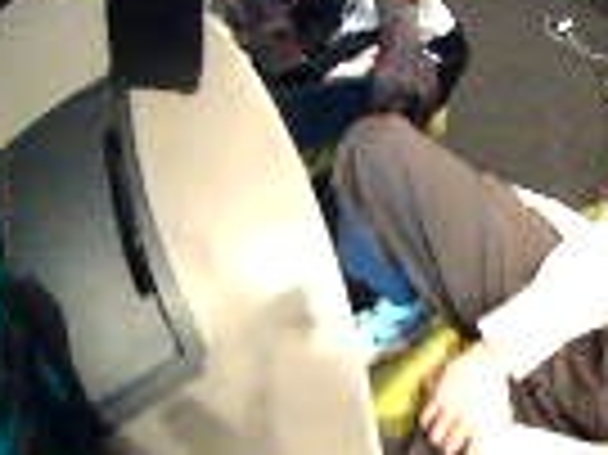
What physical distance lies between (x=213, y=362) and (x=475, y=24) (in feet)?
5.628

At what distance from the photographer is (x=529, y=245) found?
0.362 m

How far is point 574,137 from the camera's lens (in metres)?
1.113

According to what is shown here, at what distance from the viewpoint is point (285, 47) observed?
1.553ft

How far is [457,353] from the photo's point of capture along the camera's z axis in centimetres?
42.8

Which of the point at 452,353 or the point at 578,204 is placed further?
the point at 578,204

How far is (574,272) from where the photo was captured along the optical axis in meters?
0.300

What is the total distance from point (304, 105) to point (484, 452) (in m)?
0.511

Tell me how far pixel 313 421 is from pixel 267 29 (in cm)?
44.8

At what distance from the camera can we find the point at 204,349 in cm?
19.3

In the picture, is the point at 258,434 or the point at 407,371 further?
the point at 407,371

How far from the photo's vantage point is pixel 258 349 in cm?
19.4

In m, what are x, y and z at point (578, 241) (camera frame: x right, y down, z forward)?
(0.332, 0.010, 0.324)

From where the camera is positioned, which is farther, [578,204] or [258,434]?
[578,204]

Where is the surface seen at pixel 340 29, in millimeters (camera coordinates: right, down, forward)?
(29, -291, 485)

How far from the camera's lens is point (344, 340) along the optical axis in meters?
0.192

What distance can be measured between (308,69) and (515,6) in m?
1.657

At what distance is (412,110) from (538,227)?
0.824ft

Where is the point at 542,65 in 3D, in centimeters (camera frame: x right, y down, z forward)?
(102.1, -82.7, 125.1)

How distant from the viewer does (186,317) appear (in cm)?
19.9

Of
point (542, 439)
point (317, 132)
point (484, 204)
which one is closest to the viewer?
point (542, 439)

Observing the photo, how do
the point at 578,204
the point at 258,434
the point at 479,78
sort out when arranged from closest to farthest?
the point at 258,434
the point at 578,204
the point at 479,78

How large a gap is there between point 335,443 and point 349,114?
0.459m
